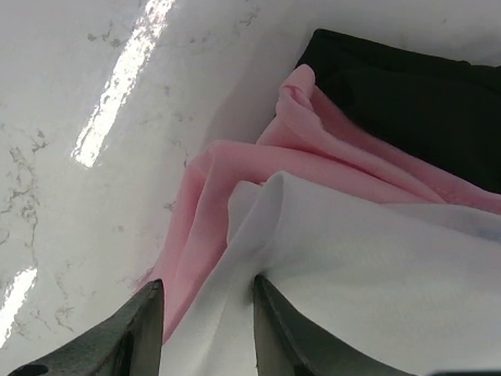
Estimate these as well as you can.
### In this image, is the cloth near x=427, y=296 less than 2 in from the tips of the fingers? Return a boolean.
False

